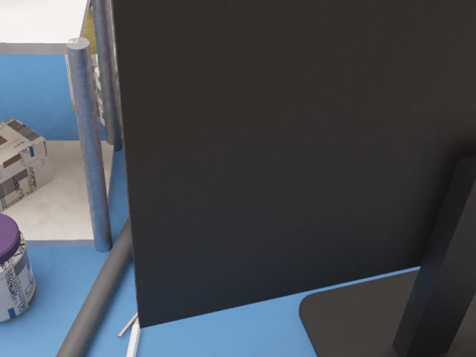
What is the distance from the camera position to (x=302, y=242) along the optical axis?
0.57 meters

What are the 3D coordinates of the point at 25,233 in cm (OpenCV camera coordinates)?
(-26.2, 6.7, 82.5)

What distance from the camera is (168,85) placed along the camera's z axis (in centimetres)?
41.9

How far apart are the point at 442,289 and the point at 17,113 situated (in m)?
0.69

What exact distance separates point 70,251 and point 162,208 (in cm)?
37.3

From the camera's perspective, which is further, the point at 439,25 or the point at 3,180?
the point at 3,180

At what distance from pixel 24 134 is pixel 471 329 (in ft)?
1.93

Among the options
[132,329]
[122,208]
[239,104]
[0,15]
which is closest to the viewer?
[239,104]

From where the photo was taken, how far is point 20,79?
3.564 feet

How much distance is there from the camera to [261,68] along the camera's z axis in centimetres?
43.1

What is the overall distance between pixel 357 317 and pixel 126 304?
264 mm

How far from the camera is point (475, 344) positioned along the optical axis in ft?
2.43

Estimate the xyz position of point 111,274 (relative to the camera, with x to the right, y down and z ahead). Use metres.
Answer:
(-0.145, 0.111, 0.769)

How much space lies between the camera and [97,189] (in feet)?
2.47

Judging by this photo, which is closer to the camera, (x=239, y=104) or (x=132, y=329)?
(x=239, y=104)

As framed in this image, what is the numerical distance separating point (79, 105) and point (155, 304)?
229 mm

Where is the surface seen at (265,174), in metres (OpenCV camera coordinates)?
(0.021, -0.003, 0.498)

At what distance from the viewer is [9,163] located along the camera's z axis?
2.685ft

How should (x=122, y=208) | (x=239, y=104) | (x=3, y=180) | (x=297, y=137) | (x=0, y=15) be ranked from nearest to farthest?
(x=239, y=104) → (x=297, y=137) → (x=0, y=15) → (x=3, y=180) → (x=122, y=208)

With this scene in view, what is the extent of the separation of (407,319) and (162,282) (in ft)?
0.93

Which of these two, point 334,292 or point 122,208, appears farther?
point 122,208

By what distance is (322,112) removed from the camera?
473 millimetres

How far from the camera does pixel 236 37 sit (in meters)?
0.41
